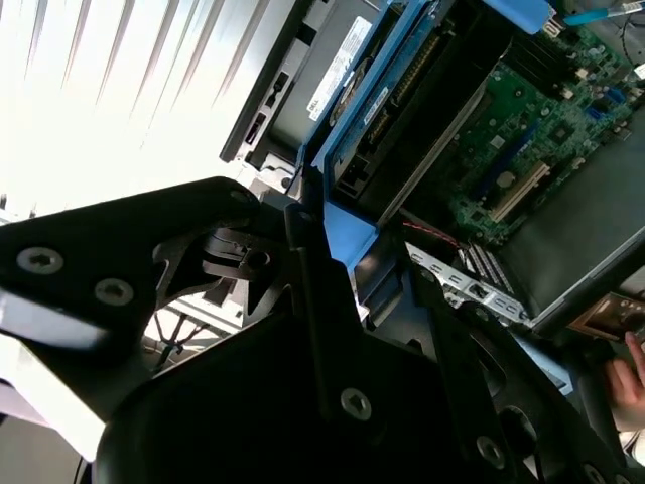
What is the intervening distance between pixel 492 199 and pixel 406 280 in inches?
16.05

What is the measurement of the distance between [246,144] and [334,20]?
108 millimetres

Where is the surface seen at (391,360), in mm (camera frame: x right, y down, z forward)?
(15, 25, 83)

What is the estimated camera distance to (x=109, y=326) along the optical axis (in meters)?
0.063

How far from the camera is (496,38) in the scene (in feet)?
0.393

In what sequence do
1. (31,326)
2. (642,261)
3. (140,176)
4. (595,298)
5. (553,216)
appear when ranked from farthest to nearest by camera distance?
(140,176) → (553,216) → (595,298) → (642,261) → (31,326)

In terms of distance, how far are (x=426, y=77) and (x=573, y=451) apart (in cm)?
10.9

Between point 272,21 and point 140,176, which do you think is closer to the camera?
point 272,21

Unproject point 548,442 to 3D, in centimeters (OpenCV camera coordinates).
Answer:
(5.2, 4.7, 9.1)

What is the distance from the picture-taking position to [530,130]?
43.4 centimetres

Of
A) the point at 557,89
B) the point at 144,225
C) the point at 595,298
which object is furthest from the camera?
the point at 557,89

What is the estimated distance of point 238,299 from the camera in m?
0.605

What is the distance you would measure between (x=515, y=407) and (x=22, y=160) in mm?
605

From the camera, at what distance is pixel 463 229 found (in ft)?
1.664

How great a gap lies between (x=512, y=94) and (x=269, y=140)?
11.00 inches

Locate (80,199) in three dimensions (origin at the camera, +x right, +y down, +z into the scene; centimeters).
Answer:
(-32.1, -5.4, 52.8)

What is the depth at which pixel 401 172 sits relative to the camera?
14.1cm

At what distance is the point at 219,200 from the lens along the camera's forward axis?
3.94 inches

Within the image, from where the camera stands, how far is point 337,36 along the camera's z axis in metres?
0.274

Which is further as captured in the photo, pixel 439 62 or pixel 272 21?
pixel 272 21

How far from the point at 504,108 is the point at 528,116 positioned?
2.9 centimetres

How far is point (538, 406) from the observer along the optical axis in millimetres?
97
